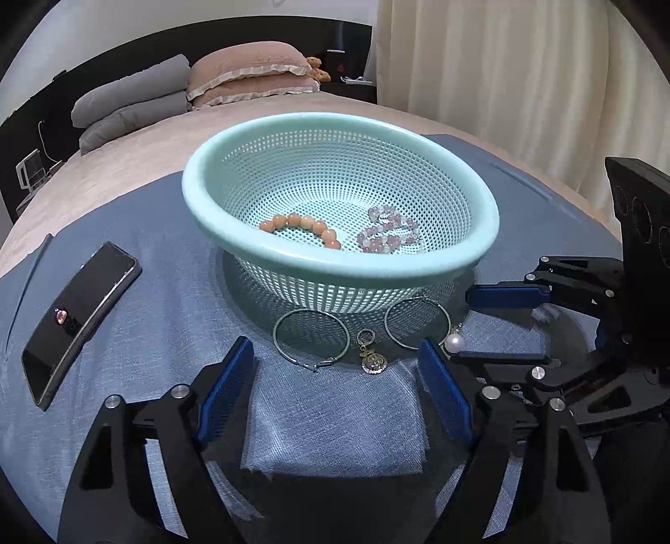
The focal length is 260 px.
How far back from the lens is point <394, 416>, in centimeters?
10.8
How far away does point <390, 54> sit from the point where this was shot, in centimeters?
110.1
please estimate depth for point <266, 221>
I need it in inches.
7.7
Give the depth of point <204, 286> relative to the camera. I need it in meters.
0.157
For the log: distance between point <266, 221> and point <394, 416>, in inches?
6.4
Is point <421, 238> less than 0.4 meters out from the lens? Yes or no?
yes
